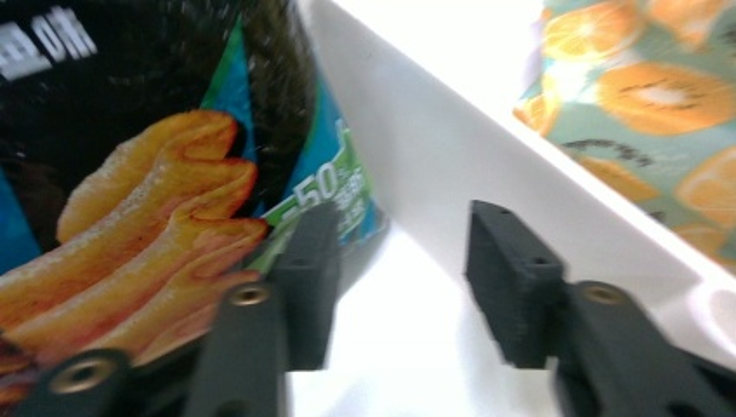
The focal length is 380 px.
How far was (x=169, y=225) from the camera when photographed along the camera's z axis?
81 mm

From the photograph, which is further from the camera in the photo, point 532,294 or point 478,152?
point 478,152

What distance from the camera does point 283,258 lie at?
0.073m

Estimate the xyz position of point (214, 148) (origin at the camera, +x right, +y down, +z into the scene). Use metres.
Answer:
(-0.033, -0.013, 0.081)

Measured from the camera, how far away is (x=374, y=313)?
0.500 feet

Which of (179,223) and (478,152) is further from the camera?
(478,152)

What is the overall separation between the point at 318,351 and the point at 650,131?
0.155 meters

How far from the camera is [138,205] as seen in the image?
0.075 m

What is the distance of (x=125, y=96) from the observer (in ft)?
0.219

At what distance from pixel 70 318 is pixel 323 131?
0.070 metres

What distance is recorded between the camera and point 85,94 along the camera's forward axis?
0.063 meters

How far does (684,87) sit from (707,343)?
113 mm

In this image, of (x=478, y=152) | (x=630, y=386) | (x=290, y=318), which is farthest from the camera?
(x=478, y=152)

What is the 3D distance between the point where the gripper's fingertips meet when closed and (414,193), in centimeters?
4.4

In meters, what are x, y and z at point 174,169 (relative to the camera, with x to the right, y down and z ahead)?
(-0.040, -0.008, 0.077)

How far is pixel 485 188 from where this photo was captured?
0.410ft

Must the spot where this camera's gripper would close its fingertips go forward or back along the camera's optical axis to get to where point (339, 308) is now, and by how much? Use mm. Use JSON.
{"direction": "forward", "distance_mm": 38}

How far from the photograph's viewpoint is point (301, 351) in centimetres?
7.3

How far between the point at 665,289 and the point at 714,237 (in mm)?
86

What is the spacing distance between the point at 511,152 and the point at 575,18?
128mm

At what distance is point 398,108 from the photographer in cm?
13.9

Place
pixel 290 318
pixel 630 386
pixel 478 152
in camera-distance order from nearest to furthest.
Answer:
pixel 630 386 → pixel 290 318 → pixel 478 152

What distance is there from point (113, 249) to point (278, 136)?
1.65 inches

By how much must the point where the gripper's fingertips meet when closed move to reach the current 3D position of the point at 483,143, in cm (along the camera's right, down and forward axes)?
(2.6, -2.8, 0.4)

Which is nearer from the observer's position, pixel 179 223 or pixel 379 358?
pixel 179 223

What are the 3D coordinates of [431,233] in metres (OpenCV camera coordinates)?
(0.026, 0.010, 0.157)

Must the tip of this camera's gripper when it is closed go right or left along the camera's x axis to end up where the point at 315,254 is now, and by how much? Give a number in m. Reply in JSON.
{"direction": "left", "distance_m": 0.020}
